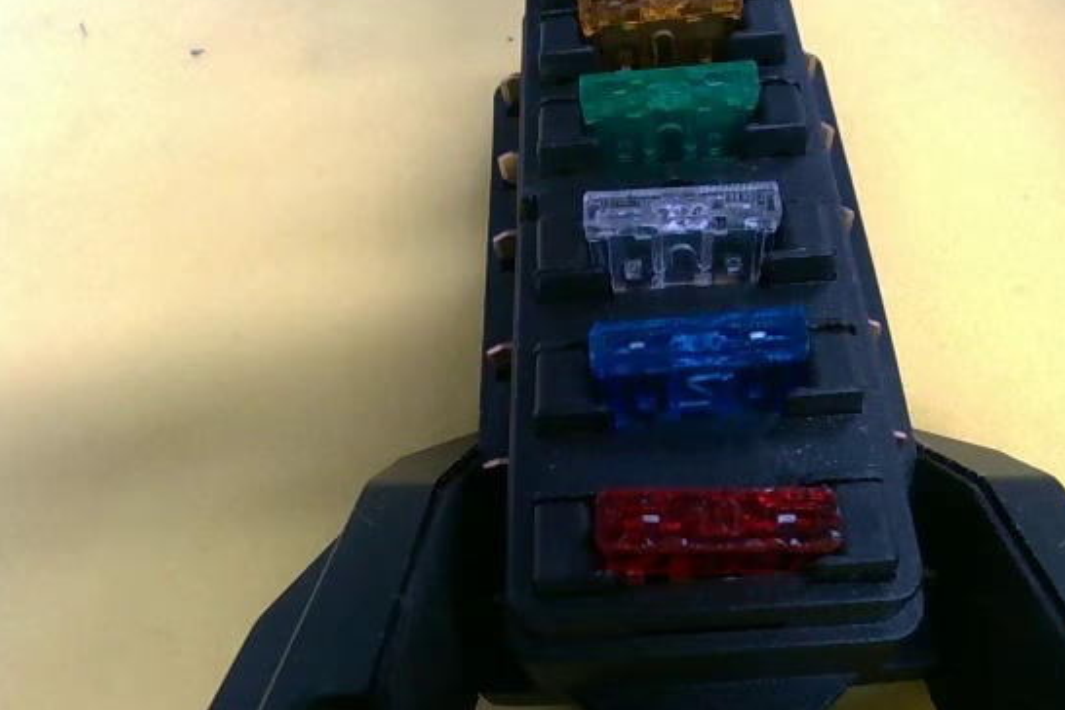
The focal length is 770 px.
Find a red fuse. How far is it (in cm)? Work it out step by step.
Location: (677, 535)
Edges: (595, 536), (841, 533)
Apparent size = sqrt((841 - 595)^2 + (536 - 533)^2) = 246 px
Physical size: about 2.2 cm
Distance = focal length * physical size / apparent size = 770 * 2.2 / 246 = 6.9 cm
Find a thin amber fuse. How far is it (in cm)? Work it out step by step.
Location: (677, 22)
Edges: (583, 33), (740, 13)
Apparent size = sqrt((740 - 583)^2 + (33 - 13)^2) = 158 px
Physical size: about 2.1 cm
Distance = focal length * physical size / apparent size = 770 * 2.1 / 158 = 10.2 cm
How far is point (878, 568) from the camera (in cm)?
6.7
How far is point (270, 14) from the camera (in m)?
0.157
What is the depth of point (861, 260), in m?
0.102
